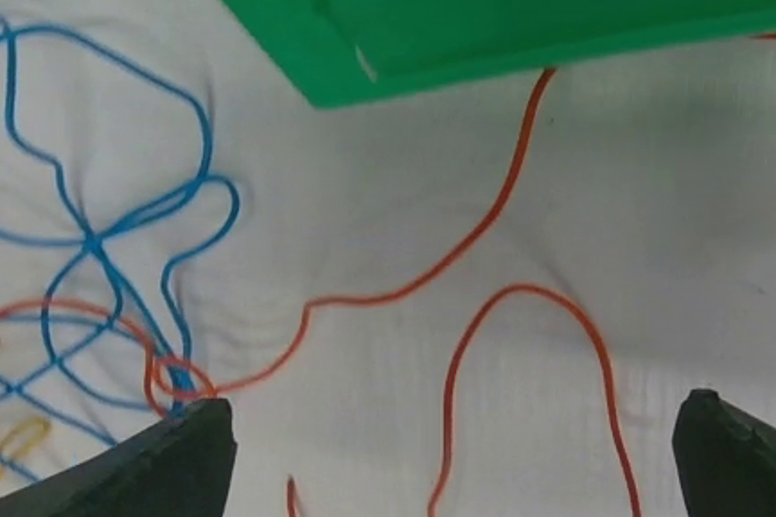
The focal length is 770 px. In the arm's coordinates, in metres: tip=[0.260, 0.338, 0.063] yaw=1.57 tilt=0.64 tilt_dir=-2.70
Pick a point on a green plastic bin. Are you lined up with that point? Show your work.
Green plastic bin: pixel (388, 11)
Going straight down, the gripper lands at: (501, 328)
Offset right in the picture: about -0.009 m
Offset up in the picture: about 0.070 m
Picture right, in the arm's axes = (cos(yaw), sin(yaw)) = (cos(1.57), sin(1.57)) = (0.001, 1.000)
Picture up, in the arm's axes = (-sin(yaw), cos(yaw)) = (-1.000, 0.001)
Move = offset right * picture right + offset up * picture up = -0.009 * (0.001, 1.000) + 0.070 * (-1.000, 0.001) = (-0.070, -0.009) m
Goal = tip + move = (0.260, 0.338) + (-0.070, -0.009) = (0.190, 0.329) m
Distance to move = sqrt((-0.070)^2 + (-0.009)^2) = 0.071 m
Lined up (within 0.02 m)? 0.071 >= 0.02, so no
